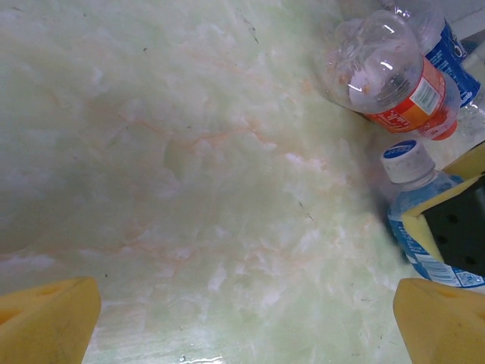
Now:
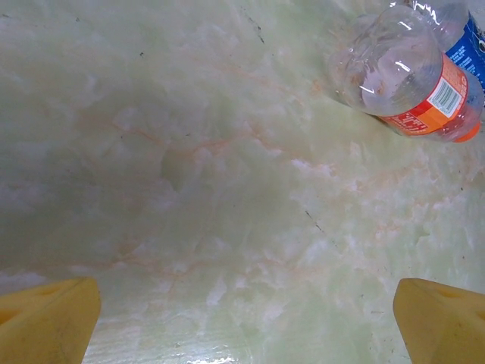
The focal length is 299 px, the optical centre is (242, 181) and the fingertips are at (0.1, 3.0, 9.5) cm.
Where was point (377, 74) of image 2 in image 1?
[364, 73]
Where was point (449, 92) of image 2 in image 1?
[429, 91]
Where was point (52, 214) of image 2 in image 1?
[61, 200]
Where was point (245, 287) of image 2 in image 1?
[244, 273]
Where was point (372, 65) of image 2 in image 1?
[359, 65]
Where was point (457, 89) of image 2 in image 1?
[436, 88]
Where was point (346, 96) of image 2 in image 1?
[335, 94]
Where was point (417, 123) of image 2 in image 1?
[400, 120]
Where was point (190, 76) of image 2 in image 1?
[190, 72]
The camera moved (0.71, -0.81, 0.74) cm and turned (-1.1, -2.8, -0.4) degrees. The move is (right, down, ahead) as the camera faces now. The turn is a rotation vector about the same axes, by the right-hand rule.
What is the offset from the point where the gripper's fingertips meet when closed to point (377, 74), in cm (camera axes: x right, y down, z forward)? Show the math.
Same point in image 1: (364, 73)
Lens distortion: small
Corrected for the turn = (364, 73) rotated by (1.1, 2.8, 0.4) degrees = (383, 65)
Disparity in y = 65 − 74 = -9 px, too small to triangulate
Depth by eye ≈ 18.2 cm
Right of the camera = (x − centre x) × depth ÷ focal length = (377 − 242) × 18.2 ÷ 299 = 8.2 cm
Down from the camera = (y − centre y) × depth ÷ focal length = (74 − 181) × 18.2 ÷ 299 = -6.5 cm
Offset = (right, down, depth) − fingertips = (8.2, -6.5, 18.2) − (0.1, 3.0, 9.5) = (8.1, -9.5, 8.7) cm
Is that point where the fingertips would close? no
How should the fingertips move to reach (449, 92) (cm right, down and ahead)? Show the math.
Same point in image 1: (429, 91)
Lens distortion: small
Corrected for the turn = (429, 91) rotated by (1.1, 2.8, 0.4) degrees = (452, 83)
Disparity in y = 83 − 92 = -9 px, too small to triangulate
Depth by eye ≈ 19.3 cm
Right of the camera ≈ 13.5 cm
Down from the camera ≈ -5.9 cm
Offset = (right, down, depth) − fingertips = (13.5, -5.9, 19.3) − (0.1, 3.0, 9.5) = (13.4, -8.9, 9.8) cm
Is that point where the fingertips would close? no
